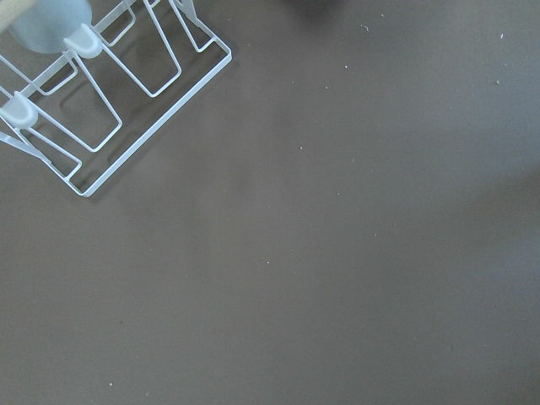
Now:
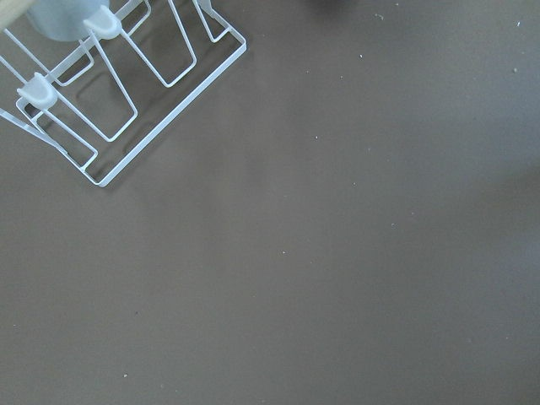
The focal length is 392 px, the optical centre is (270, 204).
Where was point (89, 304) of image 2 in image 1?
[74, 314]
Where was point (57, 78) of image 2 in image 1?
[40, 87]
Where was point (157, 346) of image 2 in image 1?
[142, 356]
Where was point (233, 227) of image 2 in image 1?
[218, 238]
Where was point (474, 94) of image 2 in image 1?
[457, 105]
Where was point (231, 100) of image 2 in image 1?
[216, 111]
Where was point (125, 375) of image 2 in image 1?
[110, 384]
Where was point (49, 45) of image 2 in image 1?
[32, 52]
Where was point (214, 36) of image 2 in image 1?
[199, 46]
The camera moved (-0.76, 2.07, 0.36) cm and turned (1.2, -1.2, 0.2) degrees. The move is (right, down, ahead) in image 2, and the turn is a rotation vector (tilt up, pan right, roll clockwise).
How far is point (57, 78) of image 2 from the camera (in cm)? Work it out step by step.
Same point in image 1: (40, 87)
Lens distortion: small
Corrected for the turn = (40, 87) rotated by (-1.2, 1.2, -0.2) degrees = (52, 98)
Disparity in y = 98 - 78 = 20 px
Pixels from centre = 98 - 204 = -106 px
Depth = (focal length * move down - pixels from centre * move ahead) / disparity = (392 * 2.07 - (-106) * 0.36) / 20 = (811.44 - (-38.16)) / 20 = 849.6 / 20 = 42.5 cm
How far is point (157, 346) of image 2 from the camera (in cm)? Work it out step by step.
Same point in image 1: (142, 356)
Lens distortion: small
Corrected for the turn = (142, 356) rotated by (-1.2, 1.2, -0.2) degrees = (151, 365)
Disparity in y = 365 - 346 = 19 px
Pixels from centre = 365 - 204 = 161 px
Depth = (focal length * move down - pixels from centre * move ahead) / disparity = (392 * 2.07 - 161 * 0.36) / 19 = (811.44 - 57.96) / 19 = 753.48 / 19 = 39.7 cm
